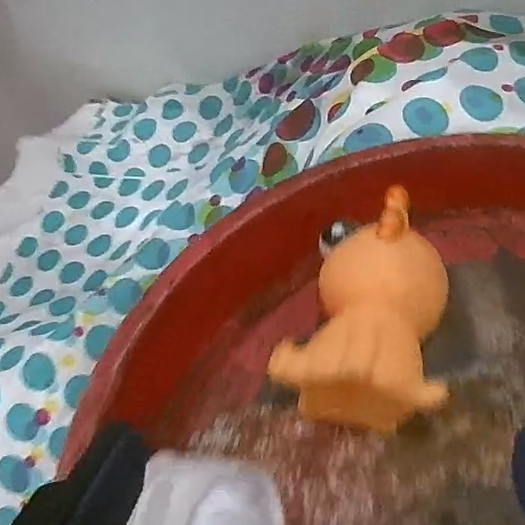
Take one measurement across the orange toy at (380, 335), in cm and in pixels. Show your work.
True span ≈ 7.0 cm
Opposite edges: (335, 422), (429, 242)
Apparent span = √((429 - 335)² + (422 - 242)²) = 203 px
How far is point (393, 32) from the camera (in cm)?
35.5
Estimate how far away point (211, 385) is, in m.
0.209
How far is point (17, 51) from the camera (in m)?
0.561
